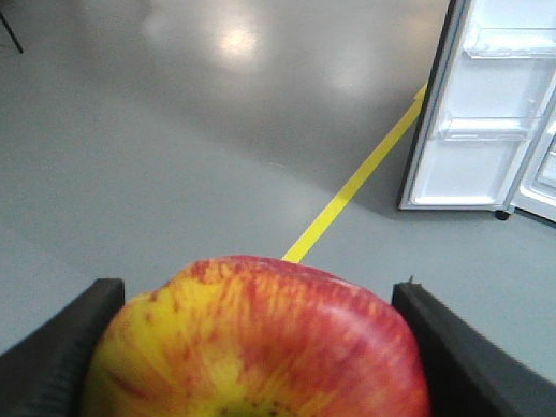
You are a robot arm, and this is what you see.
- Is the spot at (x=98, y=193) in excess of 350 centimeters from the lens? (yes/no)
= no
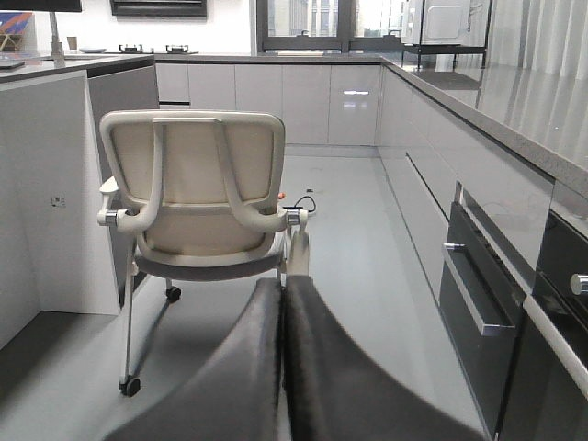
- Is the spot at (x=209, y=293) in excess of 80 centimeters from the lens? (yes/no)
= yes
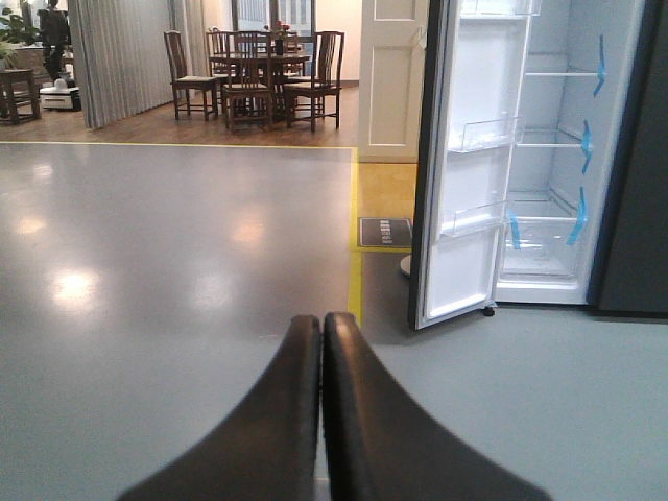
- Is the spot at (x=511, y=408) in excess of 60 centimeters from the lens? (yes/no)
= yes
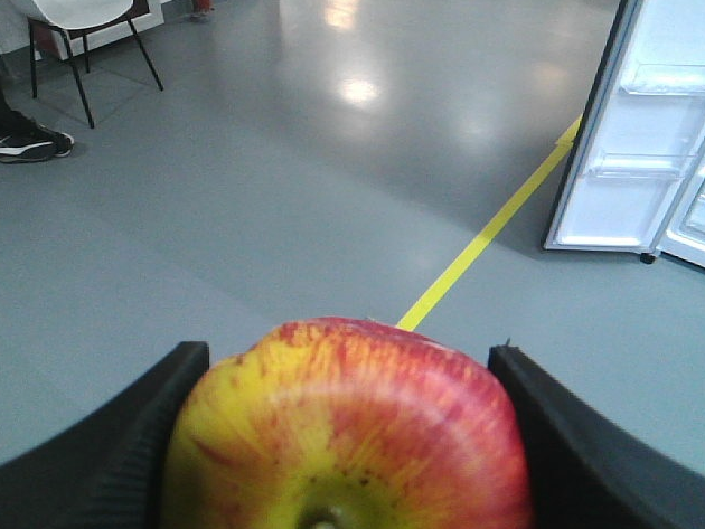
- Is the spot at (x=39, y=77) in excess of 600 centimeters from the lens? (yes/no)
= no
